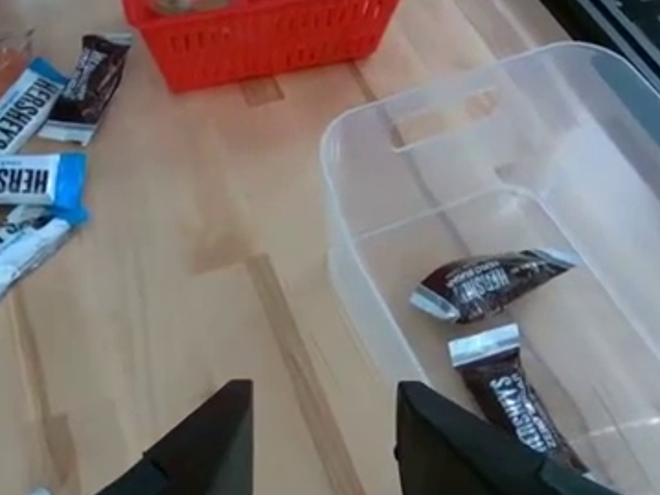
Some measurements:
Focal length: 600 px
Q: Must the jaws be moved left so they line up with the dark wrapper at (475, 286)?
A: no
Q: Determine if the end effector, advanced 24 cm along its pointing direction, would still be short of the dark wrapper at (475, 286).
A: no
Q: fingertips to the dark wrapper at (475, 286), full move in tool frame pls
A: 7.3 cm right, 2.5 cm down, 15.4 cm forward
